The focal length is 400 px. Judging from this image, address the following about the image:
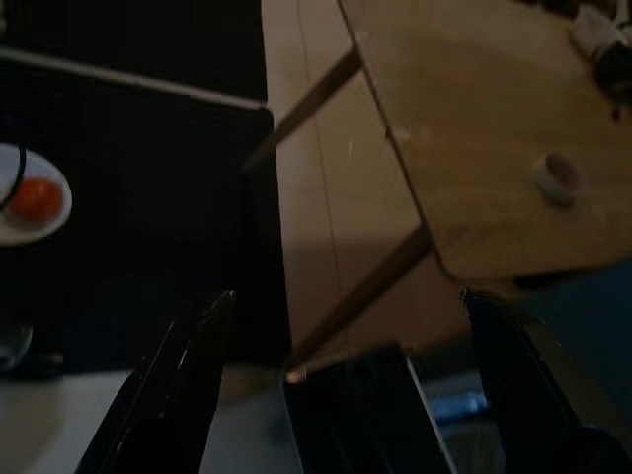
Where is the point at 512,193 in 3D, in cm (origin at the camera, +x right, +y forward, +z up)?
(29.0, 59.2, 5.8)

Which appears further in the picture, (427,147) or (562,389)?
(427,147)

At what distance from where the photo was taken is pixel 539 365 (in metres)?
0.073

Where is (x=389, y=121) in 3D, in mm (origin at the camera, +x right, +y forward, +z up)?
(104, 570, 157)

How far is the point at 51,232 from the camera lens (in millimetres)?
716

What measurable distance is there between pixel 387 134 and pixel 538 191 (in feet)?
0.862

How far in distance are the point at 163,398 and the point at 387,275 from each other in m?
0.541

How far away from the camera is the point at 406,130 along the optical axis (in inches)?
22.51

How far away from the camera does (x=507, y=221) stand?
0.550 metres

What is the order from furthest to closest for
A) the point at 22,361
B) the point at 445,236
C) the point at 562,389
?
the point at 22,361
the point at 445,236
the point at 562,389

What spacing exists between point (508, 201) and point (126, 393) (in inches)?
23.51

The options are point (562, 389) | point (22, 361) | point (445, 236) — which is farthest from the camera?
point (22, 361)

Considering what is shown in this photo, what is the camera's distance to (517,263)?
51.3 centimetres

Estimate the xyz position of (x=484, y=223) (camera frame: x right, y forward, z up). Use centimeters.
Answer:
(22.3, 53.0, 1.2)

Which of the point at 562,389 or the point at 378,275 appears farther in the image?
the point at 378,275

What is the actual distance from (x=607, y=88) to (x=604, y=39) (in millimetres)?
113

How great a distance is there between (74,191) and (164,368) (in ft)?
3.189

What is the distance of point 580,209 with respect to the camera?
25.34 inches

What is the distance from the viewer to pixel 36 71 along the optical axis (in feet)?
3.251

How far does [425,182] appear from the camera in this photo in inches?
20.94

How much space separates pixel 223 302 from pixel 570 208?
0.682 meters

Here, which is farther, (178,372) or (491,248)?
(491,248)

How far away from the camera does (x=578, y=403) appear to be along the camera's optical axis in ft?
0.217
